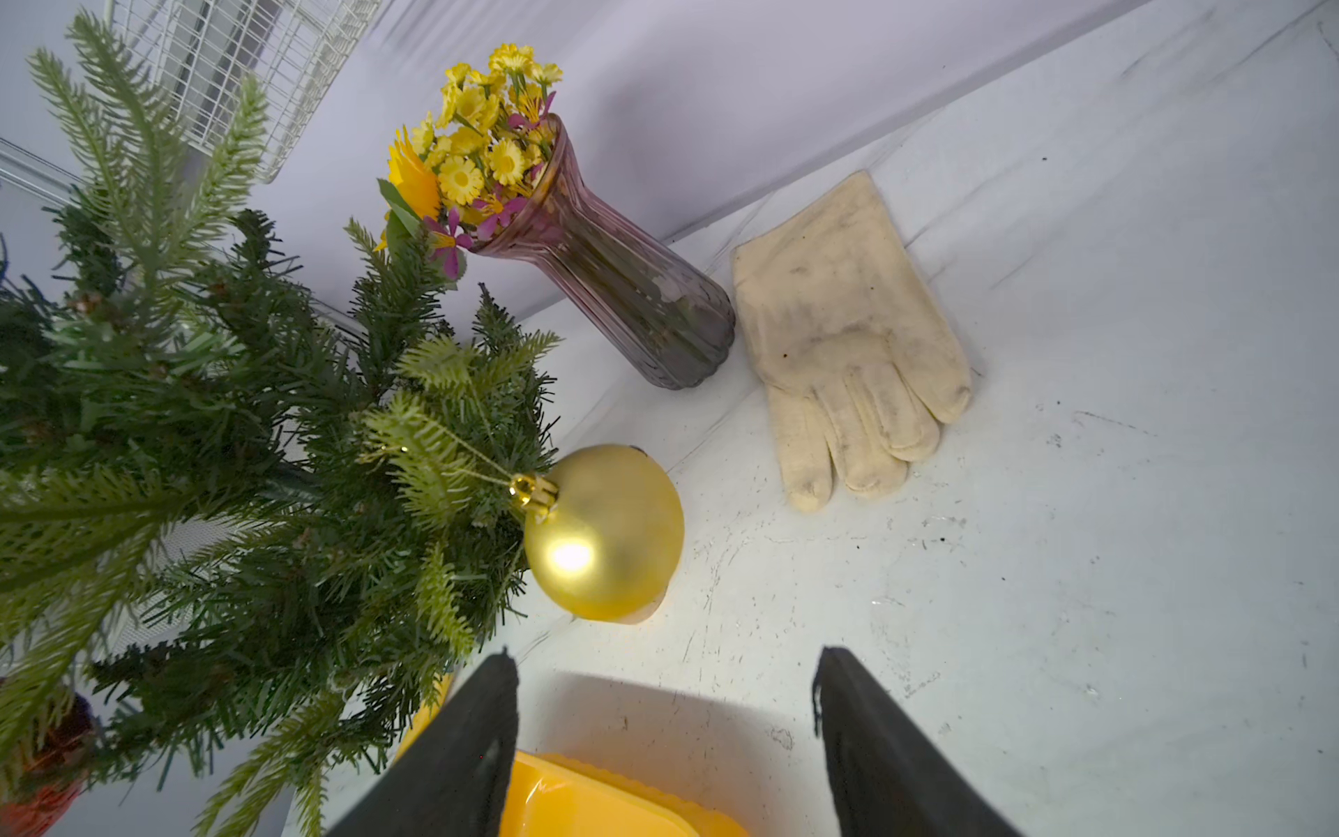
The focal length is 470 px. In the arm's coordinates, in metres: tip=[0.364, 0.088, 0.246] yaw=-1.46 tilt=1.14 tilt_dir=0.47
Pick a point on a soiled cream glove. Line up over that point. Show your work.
Soiled cream glove: at (853, 344)
Going straight down, the gripper lands at: (920, 707)
Error right in the picture: about 0.013 m, ignoring height (the point only appears left of the landing spot because of the viewpoint)
Error up in the picture: about 0.211 m
Picture right, in the arm's axes = (cos(yaw), sin(yaw)) = (cos(-1.46), sin(-1.46)) = (0.111, -0.994)
Picture up, in the arm's axes = (-sin(yaw), cos(yaw)) = (0.994, 0.111)
Move = error right * picture right + error up * picture up = 0.013 * (0.111, -0.994) + 0.211 * (0.994, 0.111) = (0.211, 0.010) m
New position = tip + move = (0.364, 0.088) + (0.211, 0.010) = (0.575, 0.098) m
Distance to move = sqrt(0.211^2 + 0.010^2) = 0.211 m
Lined up before the move (within 0.02 m)? 0.211 >= 0.02, so no
